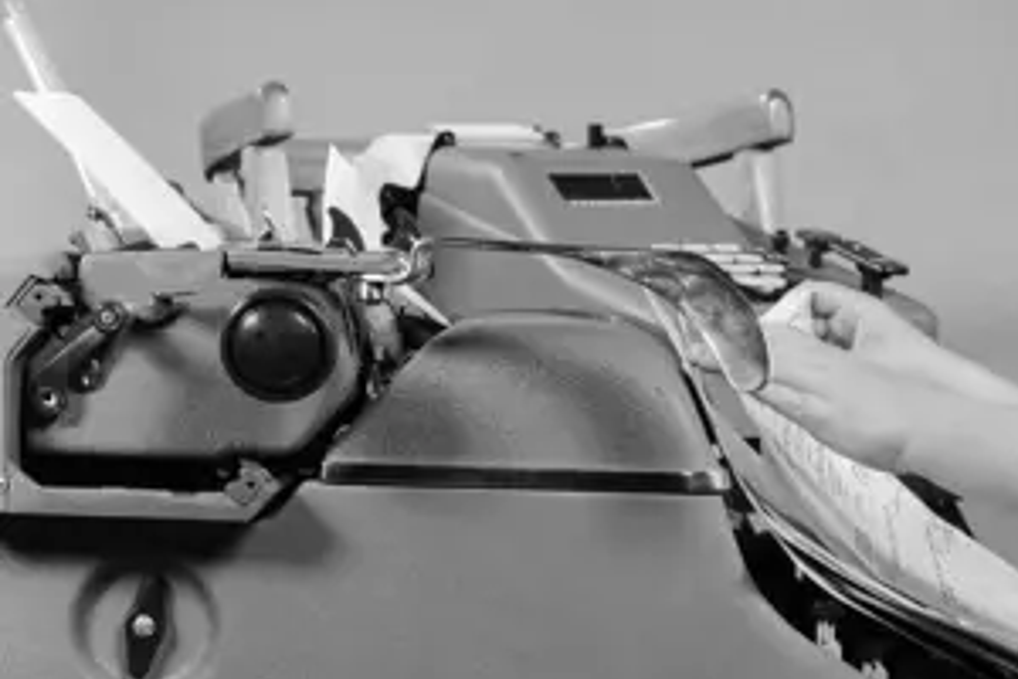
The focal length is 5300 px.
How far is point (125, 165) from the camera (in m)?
1.828
